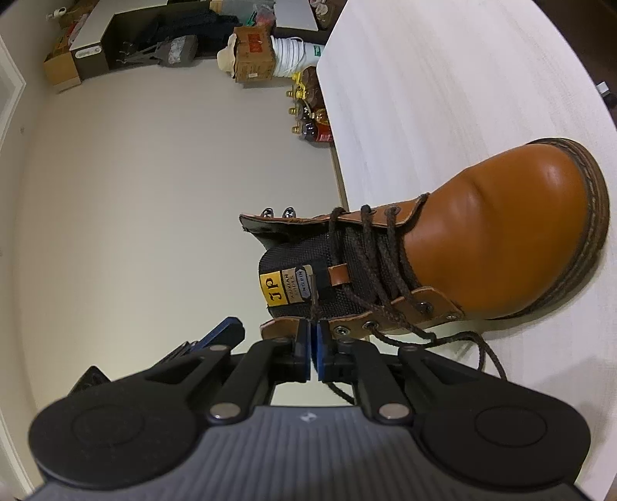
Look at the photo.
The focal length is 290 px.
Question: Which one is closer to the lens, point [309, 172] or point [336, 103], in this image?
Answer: point [336, 103]

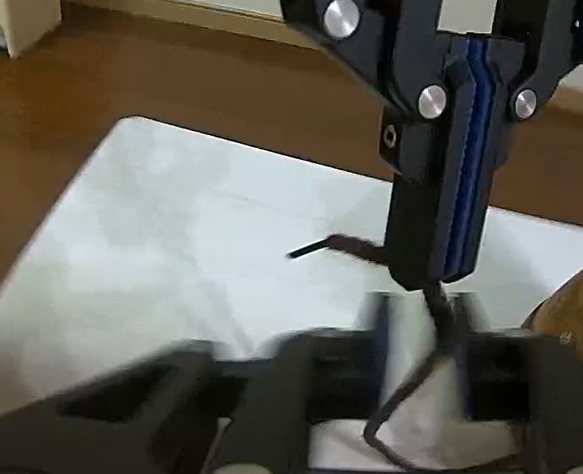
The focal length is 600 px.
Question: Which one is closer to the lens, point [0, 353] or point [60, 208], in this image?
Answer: point [0, 353]

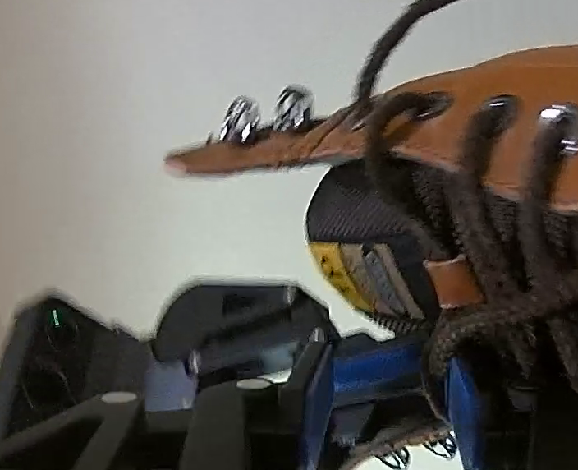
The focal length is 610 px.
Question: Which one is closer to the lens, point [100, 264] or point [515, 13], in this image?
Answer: point [515, 13]

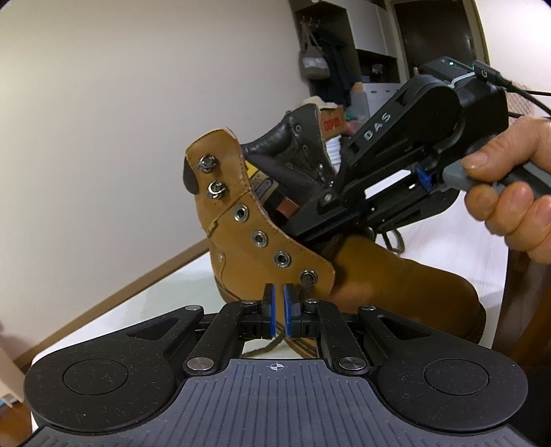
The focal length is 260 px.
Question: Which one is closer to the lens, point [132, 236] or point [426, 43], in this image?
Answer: point [132, 236]

